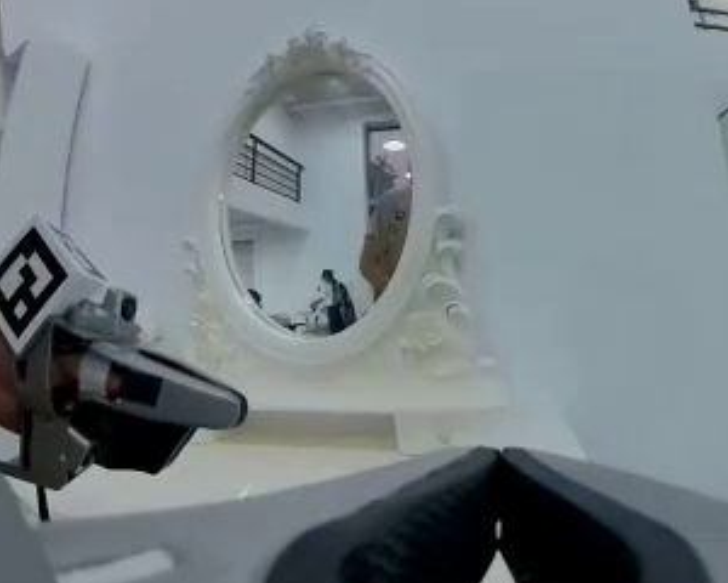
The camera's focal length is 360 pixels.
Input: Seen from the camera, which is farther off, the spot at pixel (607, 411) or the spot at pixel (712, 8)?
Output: The spot at pixel (712, 8)
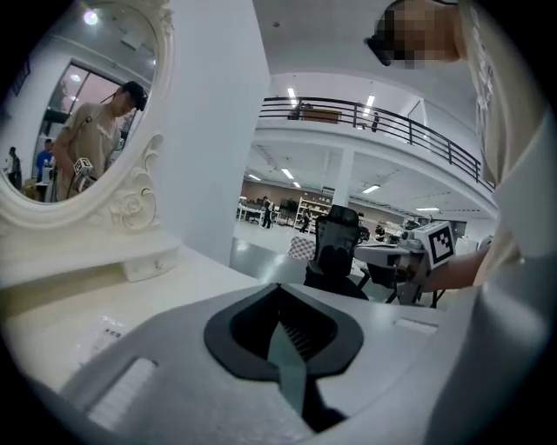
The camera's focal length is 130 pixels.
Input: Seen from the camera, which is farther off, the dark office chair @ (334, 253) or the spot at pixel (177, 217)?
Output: The dark office chair @ (334, 253)
